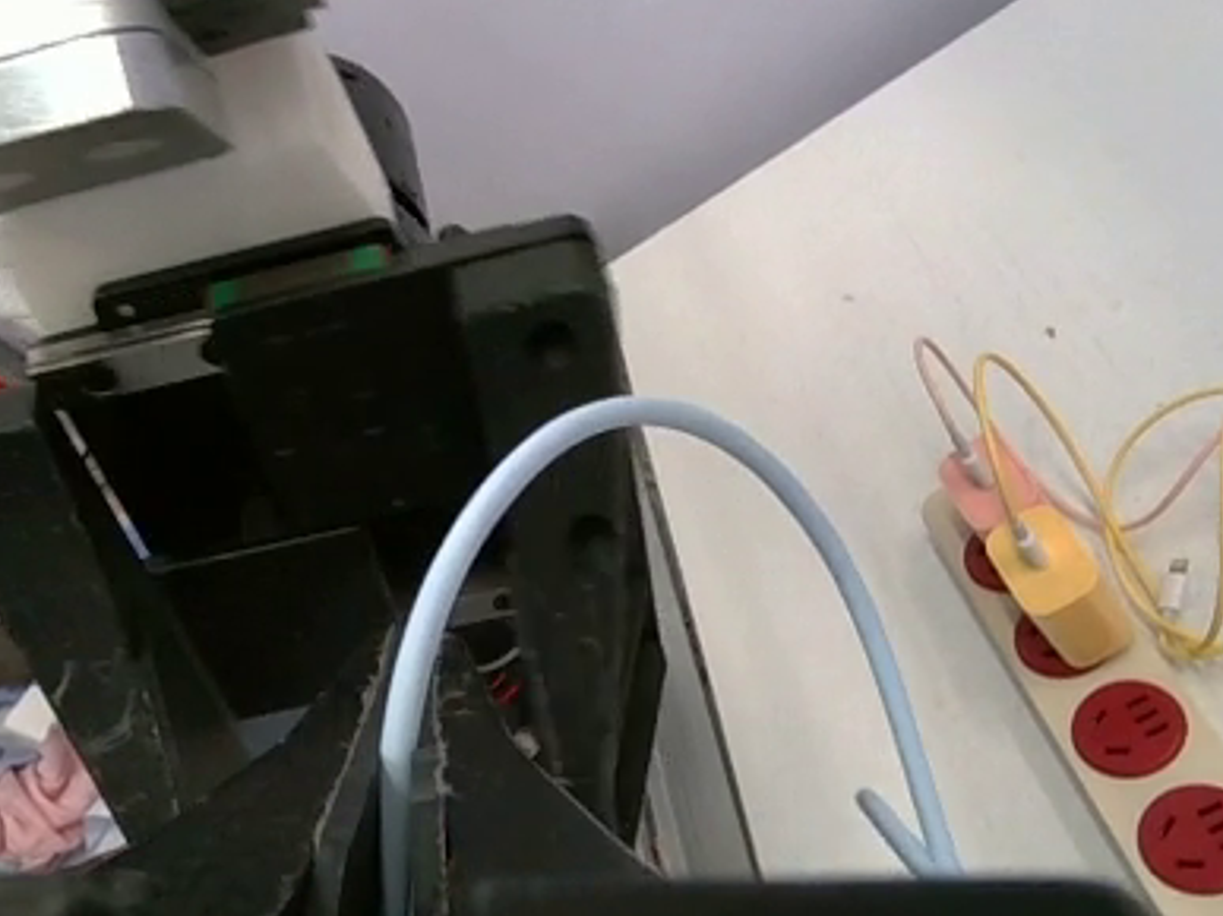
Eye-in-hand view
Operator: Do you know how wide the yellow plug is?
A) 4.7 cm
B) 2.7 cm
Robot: B)
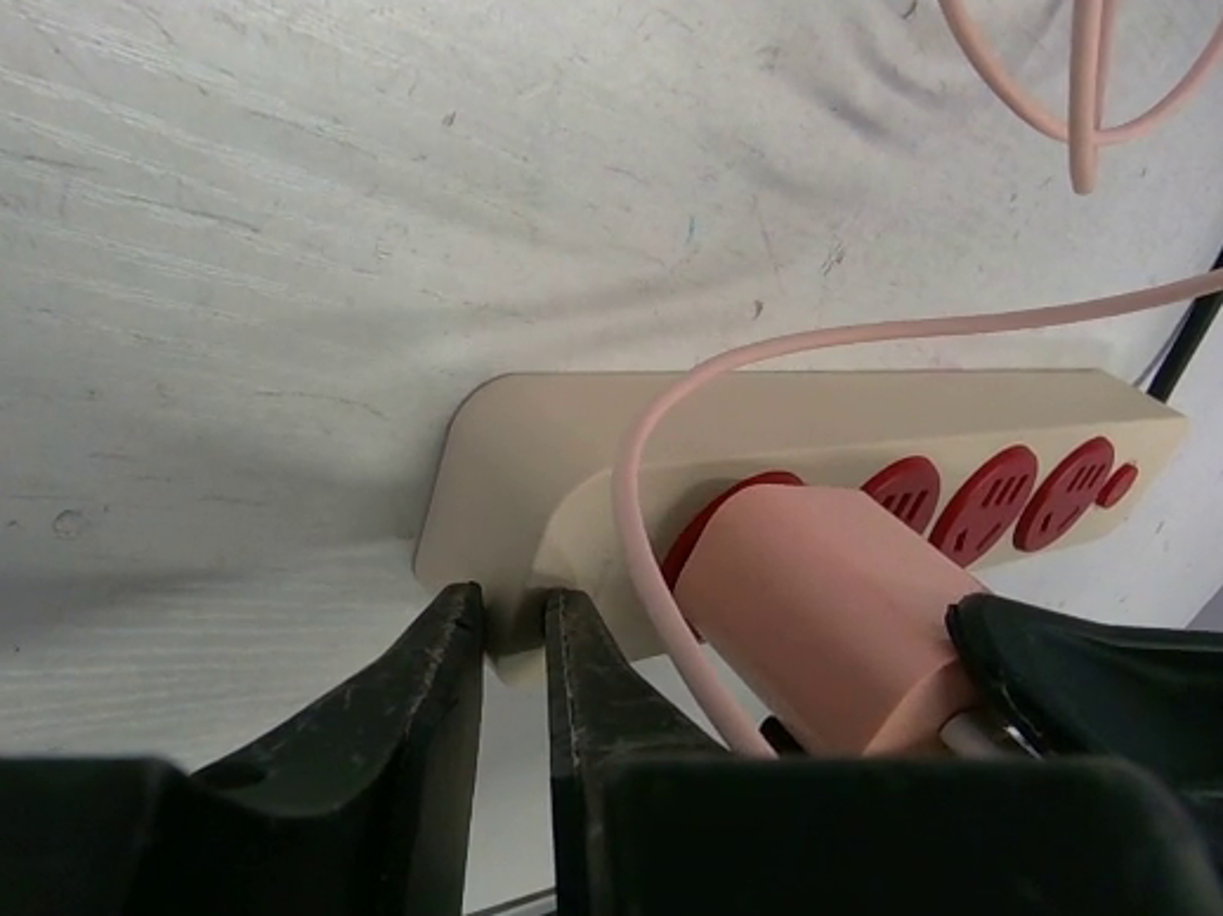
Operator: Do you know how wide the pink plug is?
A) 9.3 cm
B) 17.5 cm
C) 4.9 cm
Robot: C)
